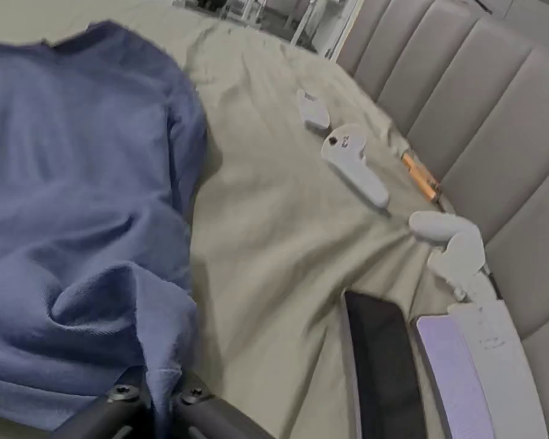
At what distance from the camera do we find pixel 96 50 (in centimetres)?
37.6

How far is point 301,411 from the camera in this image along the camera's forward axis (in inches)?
8.00

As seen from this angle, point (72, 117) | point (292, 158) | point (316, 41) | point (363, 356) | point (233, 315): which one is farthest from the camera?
point (316, 41)

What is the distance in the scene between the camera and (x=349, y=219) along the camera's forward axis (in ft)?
1.289

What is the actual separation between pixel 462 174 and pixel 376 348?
17.94 inches

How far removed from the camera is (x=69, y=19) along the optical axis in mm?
488

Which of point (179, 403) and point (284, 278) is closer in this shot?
point (179, 403)

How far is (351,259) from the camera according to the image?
338 mm

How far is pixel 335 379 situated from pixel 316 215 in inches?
6.89

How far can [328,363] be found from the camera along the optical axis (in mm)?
241

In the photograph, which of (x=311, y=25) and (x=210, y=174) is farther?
(x=311, y=25)

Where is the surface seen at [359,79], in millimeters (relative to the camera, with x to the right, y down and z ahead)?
(257, -384, 928)

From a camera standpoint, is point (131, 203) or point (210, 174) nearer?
point (131, 203)

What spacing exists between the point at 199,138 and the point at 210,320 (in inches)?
7.14

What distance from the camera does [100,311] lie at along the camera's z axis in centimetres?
13.6

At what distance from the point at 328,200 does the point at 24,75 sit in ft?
1.244

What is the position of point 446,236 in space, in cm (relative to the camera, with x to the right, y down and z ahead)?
(24.7, 2.2, 46.4)

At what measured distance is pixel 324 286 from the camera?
292 millimetres

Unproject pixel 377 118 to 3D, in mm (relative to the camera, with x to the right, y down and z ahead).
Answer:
(237, -217, 744)

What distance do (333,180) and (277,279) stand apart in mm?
210

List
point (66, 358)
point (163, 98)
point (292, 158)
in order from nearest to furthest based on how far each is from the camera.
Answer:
point (66, 358) < point (163, 98) < point (292, 158)

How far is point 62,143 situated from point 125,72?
0.173 m

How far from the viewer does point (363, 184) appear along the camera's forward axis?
1.463ft
